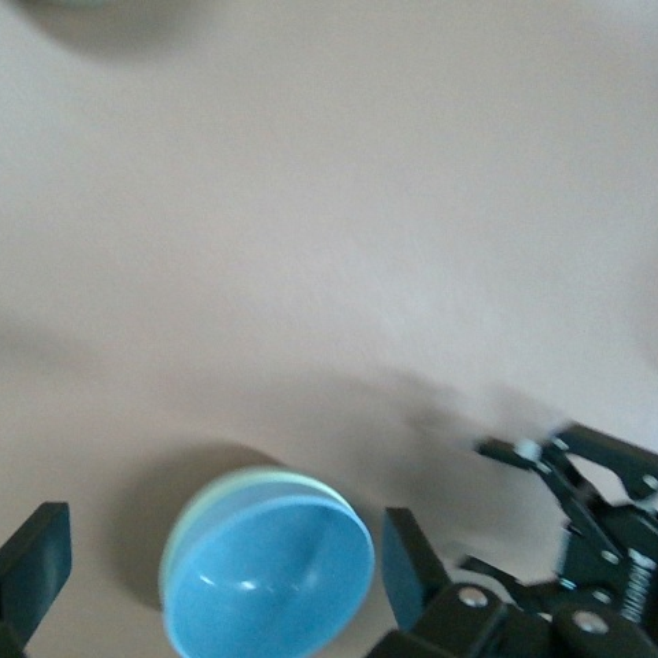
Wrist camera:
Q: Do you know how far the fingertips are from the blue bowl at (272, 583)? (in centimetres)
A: About 24.6 cm
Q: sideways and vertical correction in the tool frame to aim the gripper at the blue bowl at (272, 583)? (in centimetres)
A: Right 1.8 cm, down 13.5 cm
